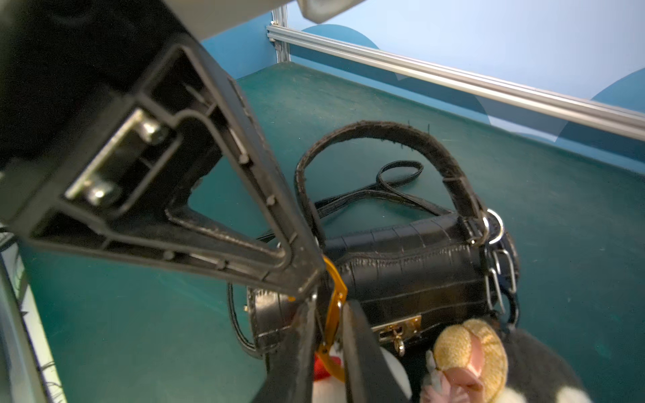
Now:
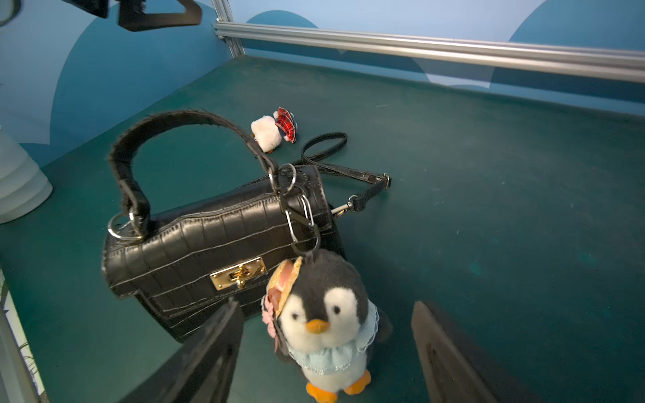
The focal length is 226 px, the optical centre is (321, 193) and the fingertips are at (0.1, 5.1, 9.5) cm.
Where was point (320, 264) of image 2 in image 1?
[527, 347]
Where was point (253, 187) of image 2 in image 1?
[429, 228]
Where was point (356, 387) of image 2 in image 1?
out of view
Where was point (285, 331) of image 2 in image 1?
out of view
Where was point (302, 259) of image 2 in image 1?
[496, 333]
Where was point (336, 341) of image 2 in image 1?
out of view
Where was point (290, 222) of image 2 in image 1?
[487, 283]
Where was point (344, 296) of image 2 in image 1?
[579, 400]
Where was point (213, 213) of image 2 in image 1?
[390, 256]
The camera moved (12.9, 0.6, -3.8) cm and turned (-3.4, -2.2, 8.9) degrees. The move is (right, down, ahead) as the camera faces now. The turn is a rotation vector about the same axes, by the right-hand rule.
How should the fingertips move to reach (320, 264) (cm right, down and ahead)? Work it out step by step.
In image 1: (527, 347)
Lens distortion: small
Corrected for the turn = (527, 347) rotated by (3.4, 2.2, -8.9) degrees = (557, 300)
Disparity in x = 557 - 320 = 237 px
Pixels from centre = 557 - 321 = 236 px
Depth = (focal length * move right - pixels from centre * move ahead) / disparity = (226 * 12.9 - 236 * (-3.8)) / 237 = (2915.4 - (-896.8)) / 237 = 3812.2 / 237 = 16.1 cm
Right of the camera ~ -0.1 cm
Down from the camera ~ 4.7 cm
Offset = (right, down, depth) - fingertips = (-0.1, 4.7, 16.1) - (0.1, 5.1, 9.5) = (-0.2, -0.4, 6.6) cm
If I closed now, would that point be between the fingertips? no
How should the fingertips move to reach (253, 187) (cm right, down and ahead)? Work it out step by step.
In image 1: (429, 228)
Lens distortion: small
Corrected for the turn = (429, 228) rotated by (3.4, 2.2, -8.9) degrees = (442, 197)
Disparity in x = 442 - 253 = 189 px
Pixels from centre = 442 - 321 = 121 px
Depth = (focal length * move right - pixels from centre * move ahead) / disparity = (226 * 12.9 - 121 * (-3.8)) / 189 = (2915.4 - (-459.8)) / 189 = 3375.2 / 189 = 17.9 cm
Right of the camera = (x - centre x) * depth / focal length = (253 - 321) * 17.9 / 226 = -5.4 cm
Down from the camera = (y - centre y) * depth / focal length = (187 - 193) * 17.9 / 226 = -0.5 cm
Offset = (right, down, depth) - fingertips = (-5.4, -0.5, 17.9) - (0.1, 5.1, 9.5) = (-5.5, -5.6, 8.4) cm
If I closed now, would that point be between the fingertips? no
